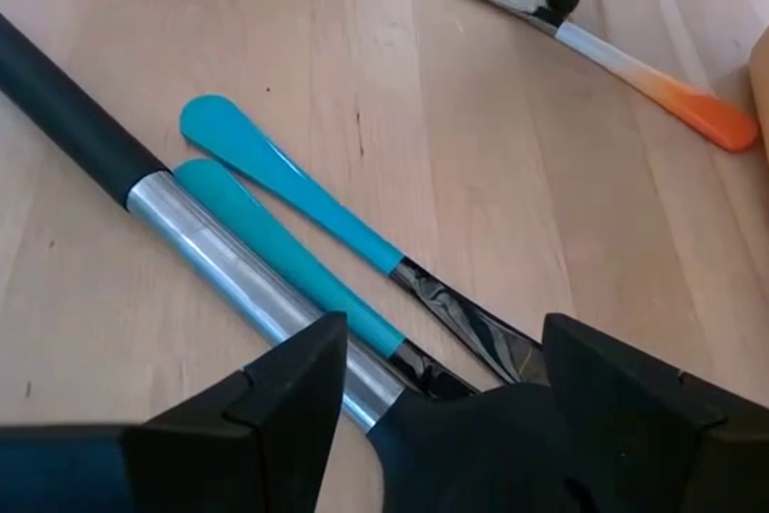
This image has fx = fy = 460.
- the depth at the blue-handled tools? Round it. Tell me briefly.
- That's 16 cm.
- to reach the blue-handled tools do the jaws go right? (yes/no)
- No.
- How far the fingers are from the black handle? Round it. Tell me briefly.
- 15 cm away.
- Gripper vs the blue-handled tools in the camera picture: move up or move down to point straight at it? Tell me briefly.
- Move up in the image.
